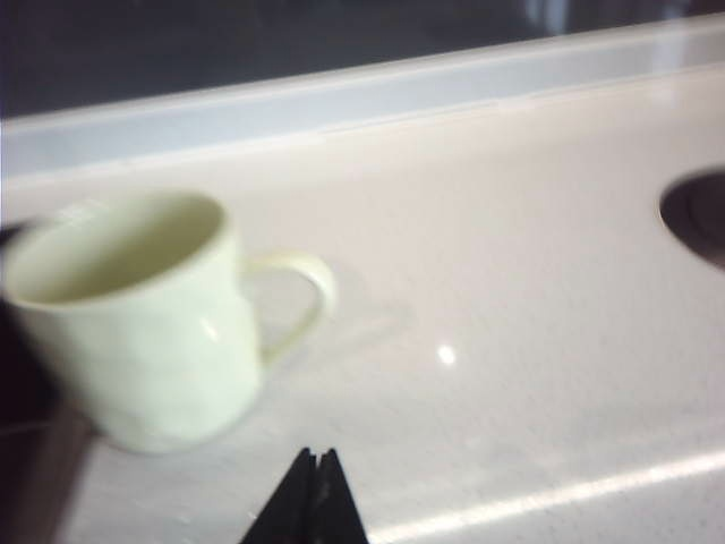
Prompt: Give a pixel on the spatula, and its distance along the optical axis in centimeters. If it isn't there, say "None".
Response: None

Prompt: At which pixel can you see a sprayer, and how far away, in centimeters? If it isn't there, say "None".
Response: None

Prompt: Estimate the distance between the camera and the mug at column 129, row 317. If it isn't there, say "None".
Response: 18.7 cm

